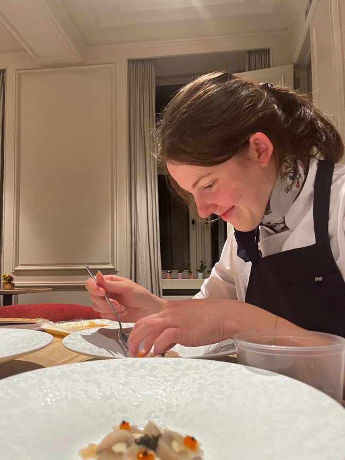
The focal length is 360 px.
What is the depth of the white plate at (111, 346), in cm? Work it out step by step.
Opposite edges: (62, 341), (234, 342)
Physical span ≈ 32.2 cm
Span in the image = √((234 - 62)² + (342 - 341)²) = 172 px
Distance from the camera = focal length · physical span / span in the image = 360 · 32.2 / 172 = 67.4 cm
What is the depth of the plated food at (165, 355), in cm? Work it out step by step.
Opposite edges: (137, 354), (178, 354)
Physical span ≈ 7.6 cm
Span in the image = 178 - 137 = 41 px
Distance from the camera = focal length · physical span / span in the image = 360 · 7.6 / 41 = 66.7 cm
